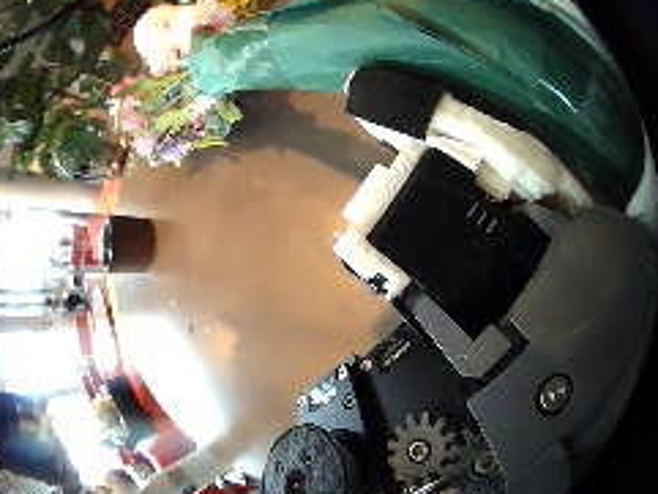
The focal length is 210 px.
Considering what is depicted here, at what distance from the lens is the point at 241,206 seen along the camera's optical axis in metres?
0.24

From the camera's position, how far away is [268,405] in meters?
0.21

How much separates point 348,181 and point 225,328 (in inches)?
9.27

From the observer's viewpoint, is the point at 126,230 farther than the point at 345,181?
Yes

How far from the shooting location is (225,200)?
0.806ft

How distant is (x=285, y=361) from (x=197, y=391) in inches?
8.40

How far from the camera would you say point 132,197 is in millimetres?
360

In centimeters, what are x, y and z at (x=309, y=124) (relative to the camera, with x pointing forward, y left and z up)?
(20.8, 1.6, 13.7)

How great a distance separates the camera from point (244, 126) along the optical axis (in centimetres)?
23.9

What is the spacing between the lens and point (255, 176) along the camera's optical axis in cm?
23.0

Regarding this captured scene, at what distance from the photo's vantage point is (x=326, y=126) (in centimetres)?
20.2

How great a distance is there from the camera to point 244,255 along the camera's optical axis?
232 millimetres

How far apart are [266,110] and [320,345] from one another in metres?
0.29

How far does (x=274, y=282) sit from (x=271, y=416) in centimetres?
18.1

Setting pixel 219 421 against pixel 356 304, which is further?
pixel 219 421

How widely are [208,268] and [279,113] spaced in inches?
8.99

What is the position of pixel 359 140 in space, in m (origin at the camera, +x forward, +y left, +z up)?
(0.192, -0.033, 0.104)

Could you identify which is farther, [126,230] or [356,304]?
[126,230]

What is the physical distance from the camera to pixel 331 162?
20.1 centimetres

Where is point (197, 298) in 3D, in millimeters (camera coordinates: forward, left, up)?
(259, 189, -79)

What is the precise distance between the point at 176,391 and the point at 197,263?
29.2cm
